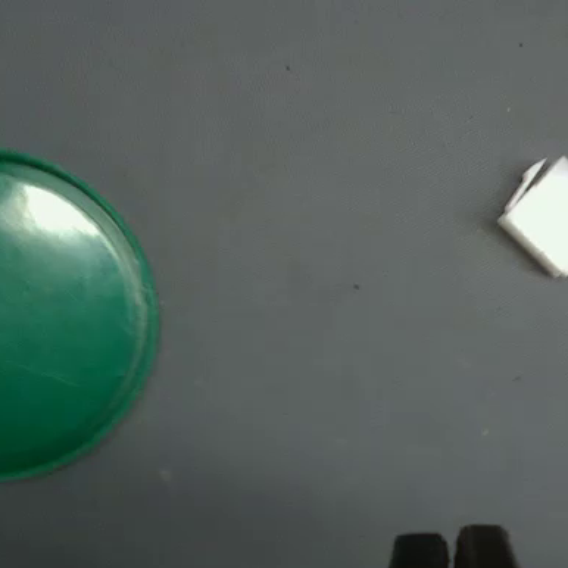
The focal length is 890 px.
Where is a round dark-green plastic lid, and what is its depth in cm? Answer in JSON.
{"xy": [44, 287], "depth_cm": 22.9}
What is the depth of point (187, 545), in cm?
24.1
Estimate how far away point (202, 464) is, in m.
0.240
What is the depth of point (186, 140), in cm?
23.5
